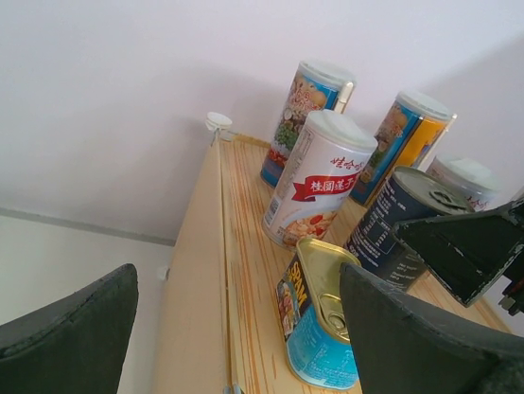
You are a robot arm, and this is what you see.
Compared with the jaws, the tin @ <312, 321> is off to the right.
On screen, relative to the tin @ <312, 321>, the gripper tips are higher.
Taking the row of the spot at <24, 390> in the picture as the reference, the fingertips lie above it.
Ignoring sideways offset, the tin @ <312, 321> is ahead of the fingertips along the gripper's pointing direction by 18 mm.
